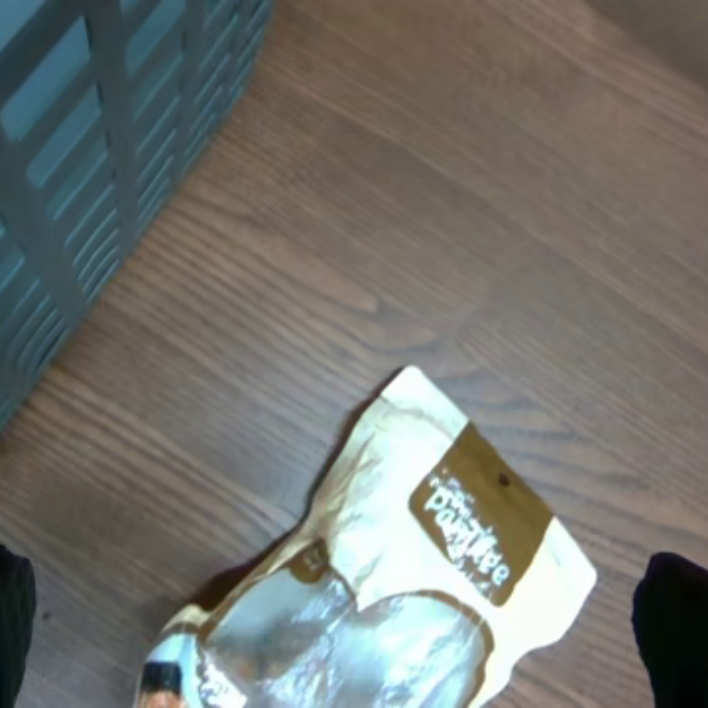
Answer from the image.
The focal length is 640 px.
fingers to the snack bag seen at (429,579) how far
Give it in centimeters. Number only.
21.8
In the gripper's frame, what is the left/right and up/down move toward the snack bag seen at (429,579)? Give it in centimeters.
right by 4.7, then down by 15.1
